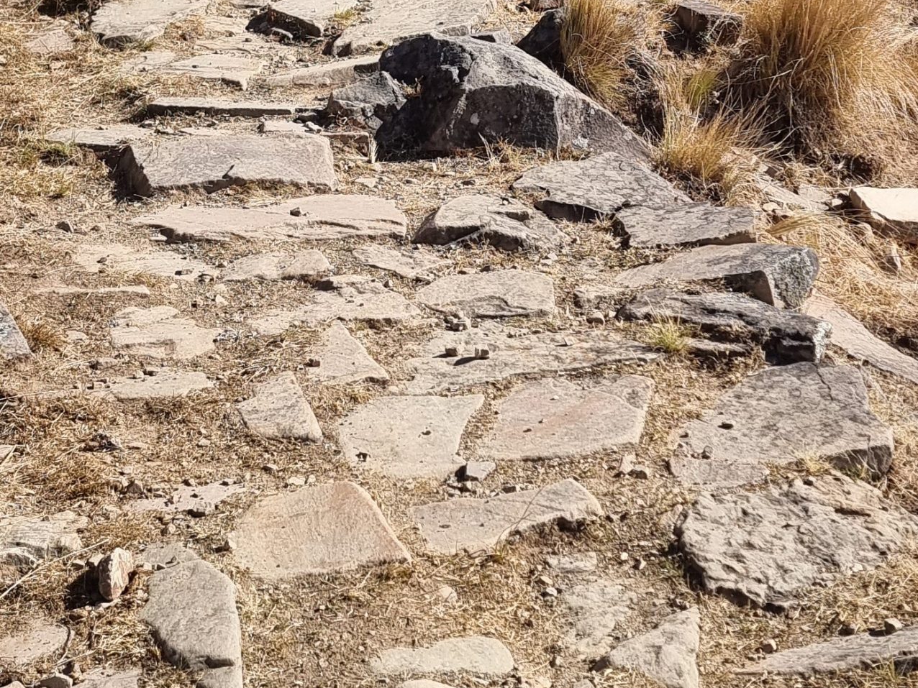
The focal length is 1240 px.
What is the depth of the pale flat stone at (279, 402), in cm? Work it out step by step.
Edges: (282, 371), (317, 441)
Physical size ~ 17.0 cm
Size in the image = sqrt((317 - 282)**2 + (441 - 371)**2) = 78 px
Depth = focal length * physical size / size in the image = 1240 * 17.0 / 78 = 270.3 cm
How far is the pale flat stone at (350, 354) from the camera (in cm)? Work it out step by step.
Edges: (306, 374), (388, 374)
Physical size ~ 19.6 cm
Size in the image = 388 - 306 = 82 px
Depth = focal length * physical size / size in the image = 1240 * 19.6 / 82 = 296.4 cm
